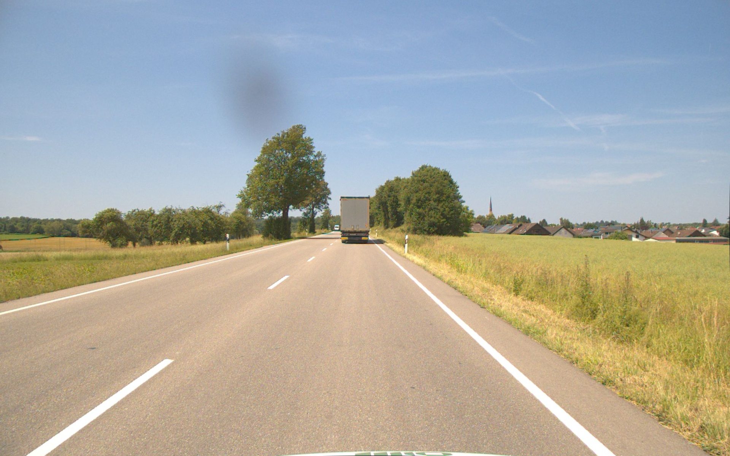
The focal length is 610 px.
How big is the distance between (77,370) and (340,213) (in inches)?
1824

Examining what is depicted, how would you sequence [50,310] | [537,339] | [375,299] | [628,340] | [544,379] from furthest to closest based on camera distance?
[375,299] → [50,310] → [628,340] → [537,339] → [544,379]

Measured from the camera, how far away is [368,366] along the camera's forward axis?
6783 millimetres

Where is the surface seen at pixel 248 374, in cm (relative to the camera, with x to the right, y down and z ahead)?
(-129, 150, 643)

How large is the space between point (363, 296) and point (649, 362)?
7.14 m

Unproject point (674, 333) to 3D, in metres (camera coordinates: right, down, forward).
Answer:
(4.38, 1.50, 8.86)

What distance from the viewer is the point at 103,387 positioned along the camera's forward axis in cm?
579

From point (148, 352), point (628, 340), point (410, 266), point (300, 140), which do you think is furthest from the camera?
point (300, 140)

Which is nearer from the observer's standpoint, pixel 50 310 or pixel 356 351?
pixel 356 351

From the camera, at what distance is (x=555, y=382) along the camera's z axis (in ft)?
20.2

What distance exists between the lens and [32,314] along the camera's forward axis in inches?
415

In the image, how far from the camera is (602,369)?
21.5 feet

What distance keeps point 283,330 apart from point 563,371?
4.19 metres

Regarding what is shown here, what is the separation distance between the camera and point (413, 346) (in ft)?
26.1

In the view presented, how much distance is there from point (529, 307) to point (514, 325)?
3.79 metres

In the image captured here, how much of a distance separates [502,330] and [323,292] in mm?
5933

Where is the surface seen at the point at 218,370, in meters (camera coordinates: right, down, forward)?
(-1.62, 1.48, 6.52)

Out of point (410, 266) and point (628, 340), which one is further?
point (410, 266)

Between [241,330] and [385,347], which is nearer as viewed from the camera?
[385,347]

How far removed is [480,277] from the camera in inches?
869

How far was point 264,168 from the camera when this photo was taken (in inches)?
2890

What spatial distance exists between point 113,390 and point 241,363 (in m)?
1.50

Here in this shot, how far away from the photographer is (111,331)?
29.0 feet
